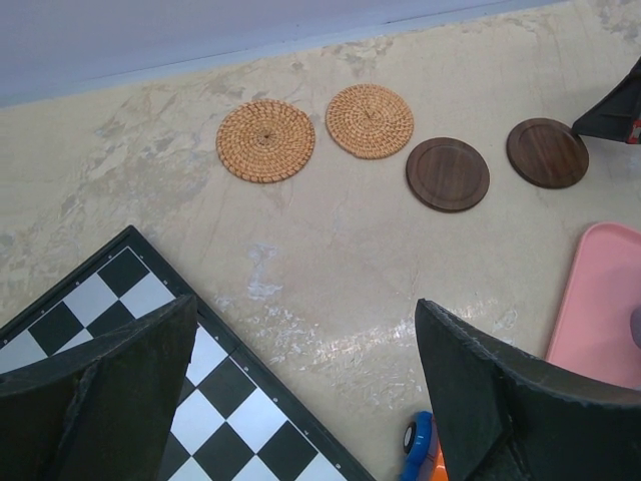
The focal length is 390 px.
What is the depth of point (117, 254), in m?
0.361
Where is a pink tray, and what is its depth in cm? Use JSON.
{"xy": [601, 301], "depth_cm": 37.4}
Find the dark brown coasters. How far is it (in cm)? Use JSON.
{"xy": [448, 173], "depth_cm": 41.6}
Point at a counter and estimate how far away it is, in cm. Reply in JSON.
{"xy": [331, 261], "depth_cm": 38.5}
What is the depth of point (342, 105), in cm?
44.7
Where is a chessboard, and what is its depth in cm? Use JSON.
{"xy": [130, 291], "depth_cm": 34.8}
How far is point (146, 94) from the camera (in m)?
0.452
